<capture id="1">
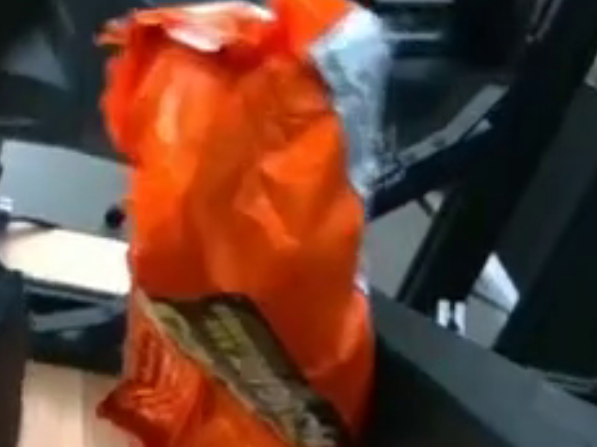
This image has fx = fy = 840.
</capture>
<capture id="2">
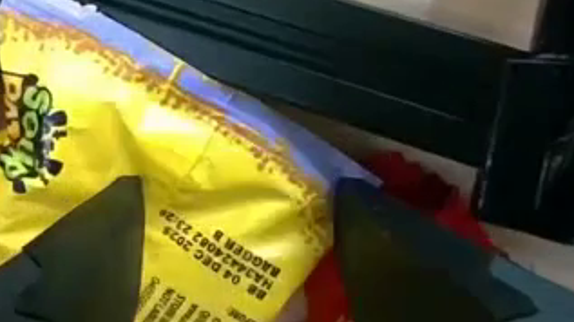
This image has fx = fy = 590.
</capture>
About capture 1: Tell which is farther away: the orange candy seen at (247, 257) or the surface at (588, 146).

The surface at (588, 146)

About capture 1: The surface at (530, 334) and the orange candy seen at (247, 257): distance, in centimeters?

251 cm

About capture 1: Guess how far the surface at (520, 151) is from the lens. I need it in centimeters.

57 cm

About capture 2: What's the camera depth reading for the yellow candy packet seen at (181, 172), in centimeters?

10 cm

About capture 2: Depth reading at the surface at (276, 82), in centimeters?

10 cm

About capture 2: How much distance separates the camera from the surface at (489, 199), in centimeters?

9 cm

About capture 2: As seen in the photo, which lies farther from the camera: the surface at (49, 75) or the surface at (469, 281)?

The surface at (49, 75)

